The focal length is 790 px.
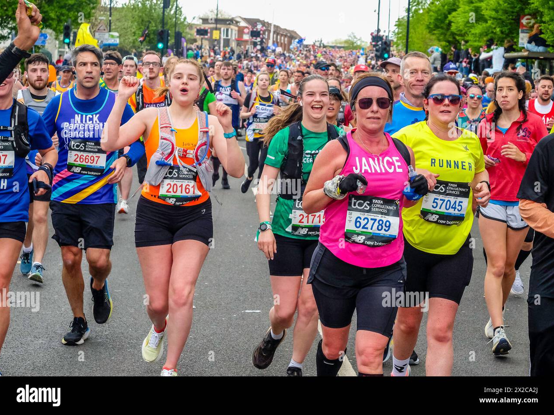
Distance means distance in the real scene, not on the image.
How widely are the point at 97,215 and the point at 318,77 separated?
6.86 feet

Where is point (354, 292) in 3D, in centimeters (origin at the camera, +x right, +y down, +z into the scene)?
(44, 48, 447)

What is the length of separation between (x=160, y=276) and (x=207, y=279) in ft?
10.1

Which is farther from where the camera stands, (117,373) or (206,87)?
(206,87)

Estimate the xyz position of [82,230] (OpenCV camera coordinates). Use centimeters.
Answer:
(-156, 19, 635)

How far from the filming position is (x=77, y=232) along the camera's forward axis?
249 inches

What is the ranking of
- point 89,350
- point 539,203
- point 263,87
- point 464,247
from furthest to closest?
point 263,87 > point 89,350 > point 464,247 > point 539,203

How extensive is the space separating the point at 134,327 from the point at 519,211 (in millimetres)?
3561

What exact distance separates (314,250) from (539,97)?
25.8 feet

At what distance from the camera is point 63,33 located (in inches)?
1533

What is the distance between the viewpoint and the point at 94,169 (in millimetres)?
6321

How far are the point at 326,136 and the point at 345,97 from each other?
8.70ft

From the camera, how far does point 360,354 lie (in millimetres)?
4266

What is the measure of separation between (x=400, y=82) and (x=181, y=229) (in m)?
2.86

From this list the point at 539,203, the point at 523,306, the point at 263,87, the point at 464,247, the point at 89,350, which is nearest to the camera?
the point at 539,203

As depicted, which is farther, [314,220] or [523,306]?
[523,306]

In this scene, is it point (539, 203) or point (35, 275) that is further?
point (35, 275)

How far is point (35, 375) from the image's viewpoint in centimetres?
539

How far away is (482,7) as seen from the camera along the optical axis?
29.2 metres

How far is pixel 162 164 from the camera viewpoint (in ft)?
17.2

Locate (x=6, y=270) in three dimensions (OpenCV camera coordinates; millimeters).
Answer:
(-1711, 400, 5020)

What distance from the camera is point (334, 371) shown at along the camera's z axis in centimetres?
472

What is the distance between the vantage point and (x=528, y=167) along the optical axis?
421 cm
